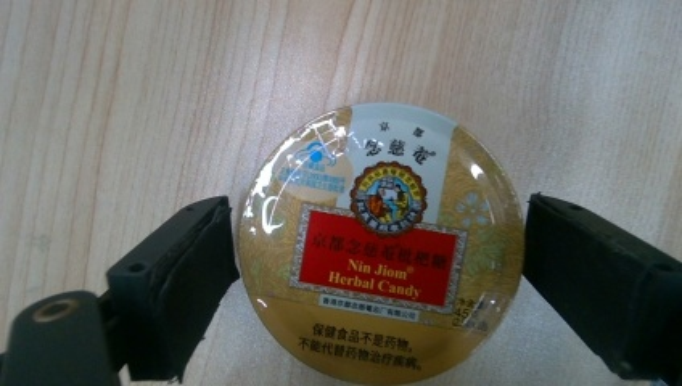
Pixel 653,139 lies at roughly 0.105 metres from the camera.
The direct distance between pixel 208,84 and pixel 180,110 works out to 0.012 metres.
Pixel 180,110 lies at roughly 0.108 metres from the camera.
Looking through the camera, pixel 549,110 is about 0.105 metres away.
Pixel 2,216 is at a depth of 0.111 metres.
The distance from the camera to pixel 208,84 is 0.107 metres.
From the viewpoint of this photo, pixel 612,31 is 0.104 metres away.
